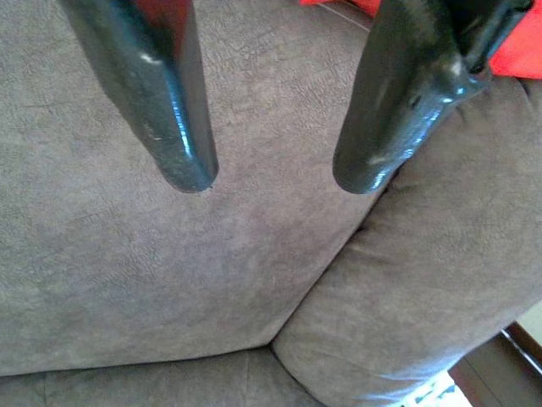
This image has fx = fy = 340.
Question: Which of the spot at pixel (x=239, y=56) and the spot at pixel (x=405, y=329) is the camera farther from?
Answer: the spot at pixel (x=405, y=329)

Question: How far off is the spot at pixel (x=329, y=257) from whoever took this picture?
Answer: 46.7 cm

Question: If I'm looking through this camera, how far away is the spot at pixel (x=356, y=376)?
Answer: 51.9 cm

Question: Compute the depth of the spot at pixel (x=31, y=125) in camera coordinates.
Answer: 24.3 cm

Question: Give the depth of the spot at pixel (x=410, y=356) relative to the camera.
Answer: 47.5 cm

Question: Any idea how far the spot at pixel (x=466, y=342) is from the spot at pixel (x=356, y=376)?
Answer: 16.8 cm

